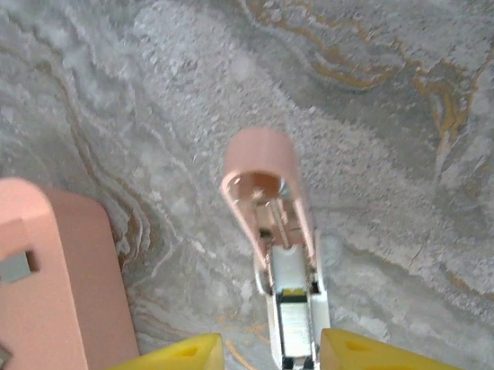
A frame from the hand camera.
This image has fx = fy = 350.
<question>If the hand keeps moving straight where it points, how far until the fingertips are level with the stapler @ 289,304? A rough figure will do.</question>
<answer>0.05 metres.</answer>
